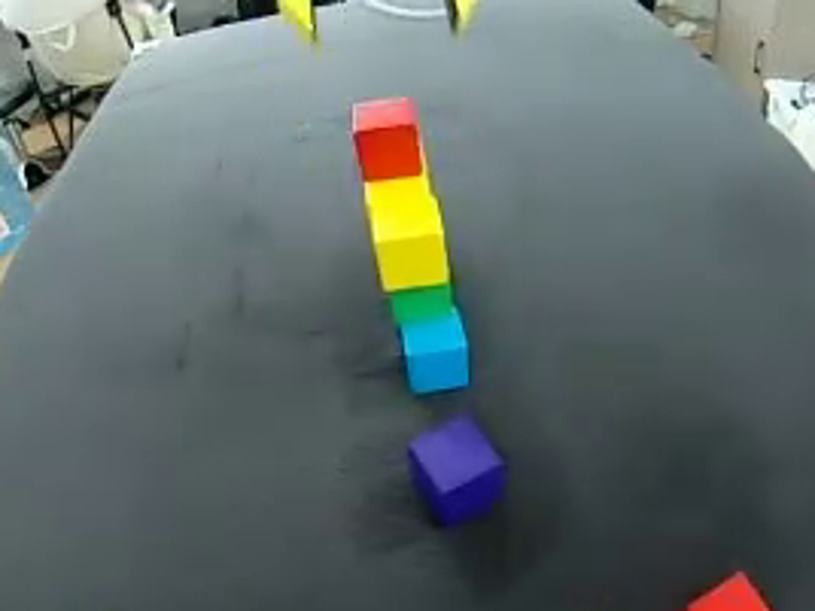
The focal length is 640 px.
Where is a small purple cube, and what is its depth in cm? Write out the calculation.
Location: (454, 463)
Edges: (437, 429), (479, 514)
Apparent size = √((479 - 437)² + (514 - 429)²) = 95 px
Actual size ≈ 4.2 cm
Depth = focal length × actual size / apparent size = 640 × 4.2 / 95 = 28.3 cm
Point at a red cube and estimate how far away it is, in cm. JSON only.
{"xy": [378, 123], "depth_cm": 28.1}
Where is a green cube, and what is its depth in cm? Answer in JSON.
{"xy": [415, 305], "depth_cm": 31.0}
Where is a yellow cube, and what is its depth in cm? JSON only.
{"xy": [405, 223], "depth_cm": 27.7}
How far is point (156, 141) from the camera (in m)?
0.572
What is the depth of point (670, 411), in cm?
29.9
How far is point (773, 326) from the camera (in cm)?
32.0
